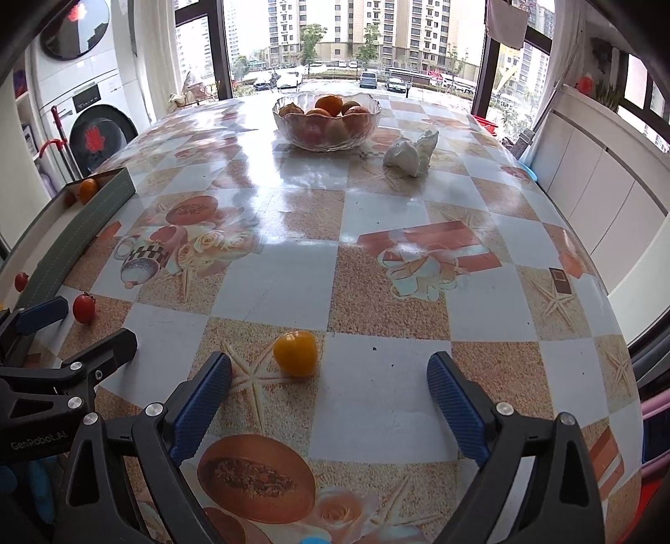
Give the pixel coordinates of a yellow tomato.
column 295, row 352
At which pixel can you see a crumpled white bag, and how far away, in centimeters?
column 413, row 152, 19.2 cm
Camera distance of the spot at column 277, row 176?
Looks like 21.9 cm.
